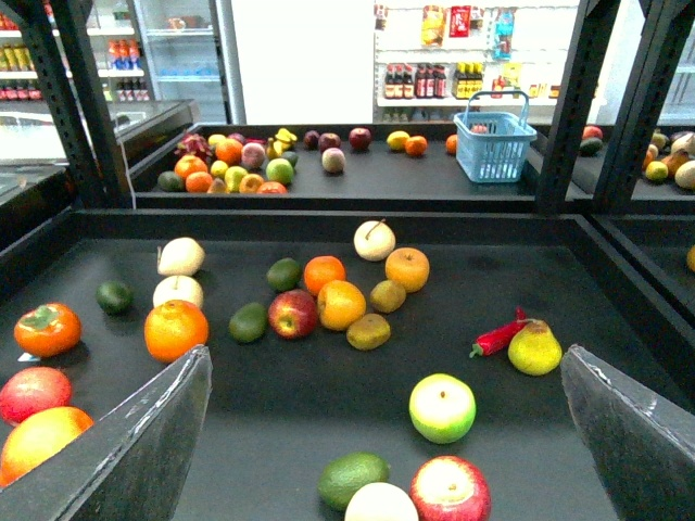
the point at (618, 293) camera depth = 79.3 centimetres
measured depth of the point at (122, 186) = 102.1 centimetres
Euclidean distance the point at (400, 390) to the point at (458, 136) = 110.6 centimetres
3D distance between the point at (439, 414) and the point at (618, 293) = 48.8 centimetres
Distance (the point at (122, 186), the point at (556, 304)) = 98.7 centimetres
